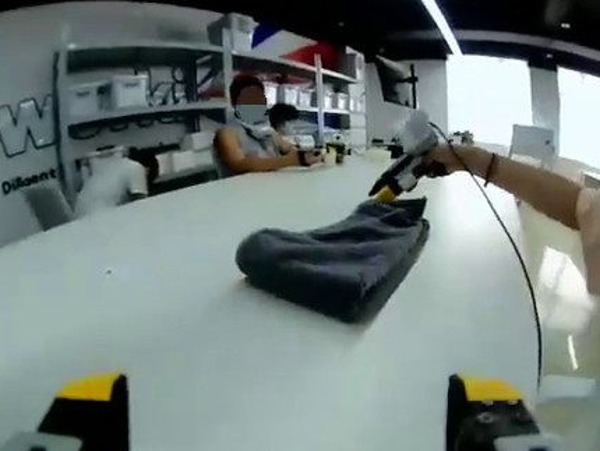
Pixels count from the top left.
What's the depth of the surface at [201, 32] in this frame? 2.737 m
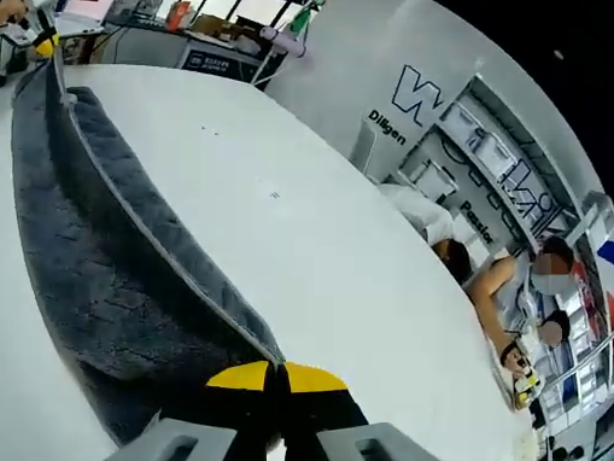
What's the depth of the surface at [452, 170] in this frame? 2.168 m
